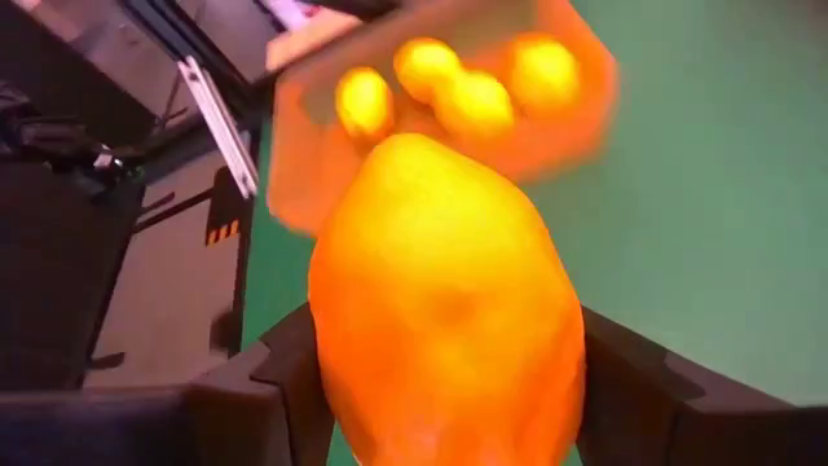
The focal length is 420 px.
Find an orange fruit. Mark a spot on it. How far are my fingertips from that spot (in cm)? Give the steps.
Where the fingertips would meet: at (453, 306), depth ≈ 10.9 cm
Orange fruit: at (446, 308), depth ≈ 7.0 cm
Ahead = object depth - fingertip depth = 7.0 - 10.9 = -3.9 cm
Right of the fingertips ≈ -0.5 cm
Down from the fingertips ≈ -0.6 cm
Total distance = √(ahead² + right² + down²) = √((-3.9)² + (-0.5)² + (-0.6)²) = 4.0 cm
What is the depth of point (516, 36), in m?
0.38
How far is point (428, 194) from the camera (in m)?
0.08
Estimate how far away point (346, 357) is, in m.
0.07
